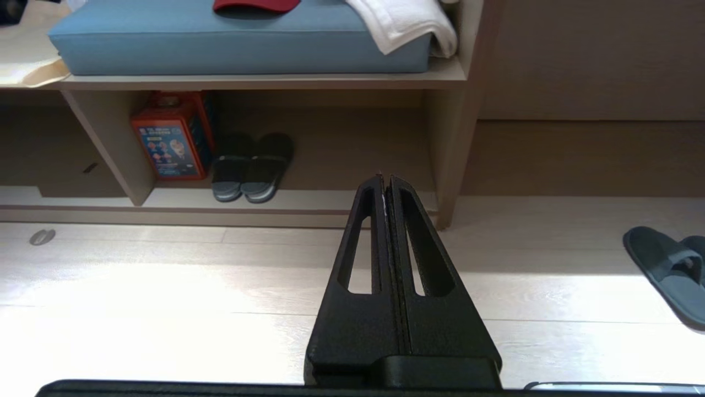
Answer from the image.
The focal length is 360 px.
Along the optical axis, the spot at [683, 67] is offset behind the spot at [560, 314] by 34.8 cm.
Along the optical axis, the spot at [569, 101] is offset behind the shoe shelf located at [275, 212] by 30.5 cm.
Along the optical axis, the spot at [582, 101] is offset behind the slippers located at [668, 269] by 41.8 cm.
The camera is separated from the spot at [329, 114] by 122.8 cm.
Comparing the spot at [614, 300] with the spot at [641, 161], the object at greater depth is the spot at [641, 161].
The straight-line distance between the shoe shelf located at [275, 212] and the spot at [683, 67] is 134.7 cm.
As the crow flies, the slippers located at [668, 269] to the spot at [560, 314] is 28.2 cm.
